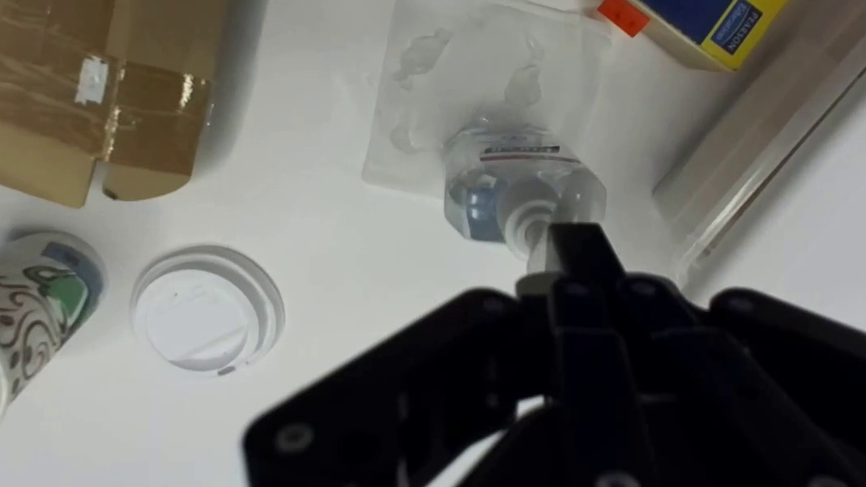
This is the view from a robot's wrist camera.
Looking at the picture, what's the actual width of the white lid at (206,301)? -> Approximately 8.5cm.
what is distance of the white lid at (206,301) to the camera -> That's 35.9cm.
